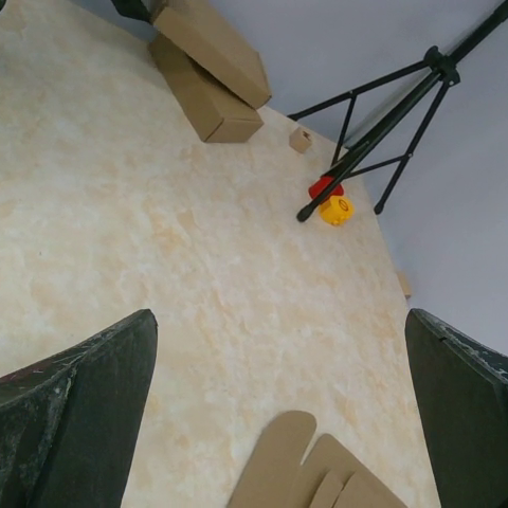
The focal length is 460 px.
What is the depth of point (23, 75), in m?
0.505
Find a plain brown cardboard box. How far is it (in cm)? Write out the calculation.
Location: (225, 121)
Edges: (156, 66), (247, 140)
Size in the image = √((247 - 156)² + (140 - 66)²) = 117 px
True size ≈ 17.2 cm
Depth = focal length · true size / size in the image = 460 · 17.2 / 117 = 67.6 cm
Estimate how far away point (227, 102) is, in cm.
66.9
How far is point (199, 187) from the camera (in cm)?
61.1
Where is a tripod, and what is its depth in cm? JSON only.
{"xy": [440, 62], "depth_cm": 68.3}
